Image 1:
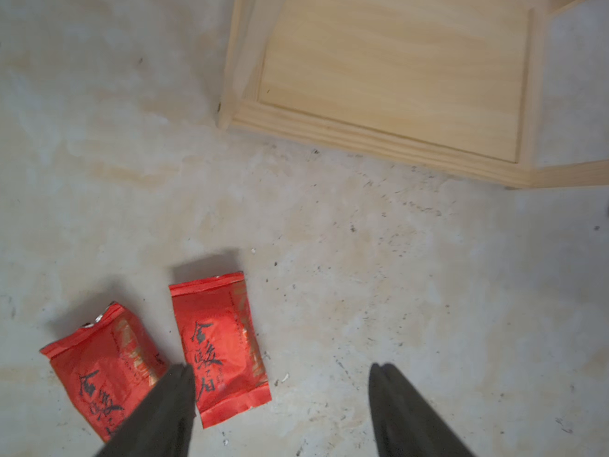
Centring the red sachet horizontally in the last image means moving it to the right.
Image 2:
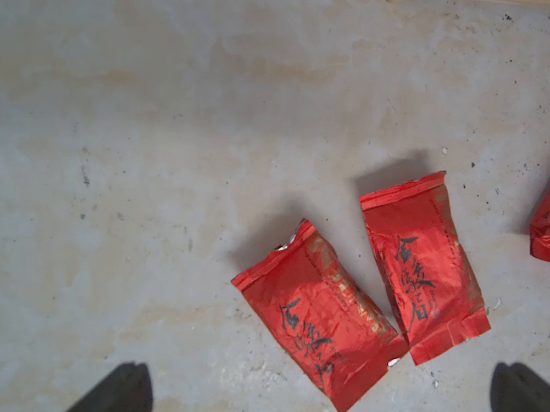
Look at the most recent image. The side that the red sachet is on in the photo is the right.
